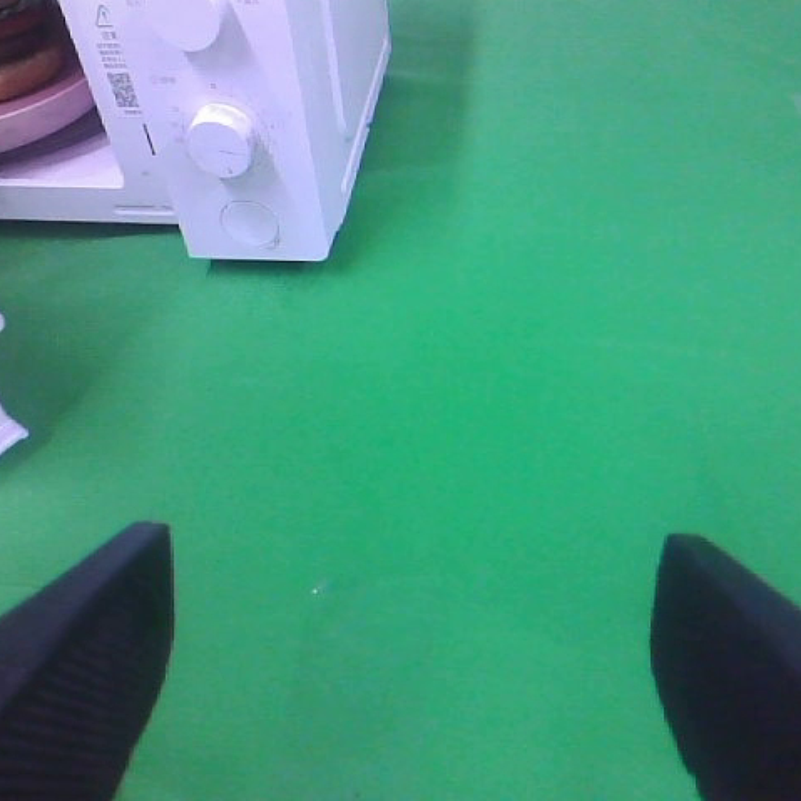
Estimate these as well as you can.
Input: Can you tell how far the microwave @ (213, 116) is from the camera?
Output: 44.5 centimetres
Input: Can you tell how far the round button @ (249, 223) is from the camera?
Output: 50.8 centimetres
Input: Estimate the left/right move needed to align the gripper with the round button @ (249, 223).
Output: 9.5 centimetres to the left
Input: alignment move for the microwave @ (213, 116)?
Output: 10.2 centimetres to the left; 3.9 centimetres up
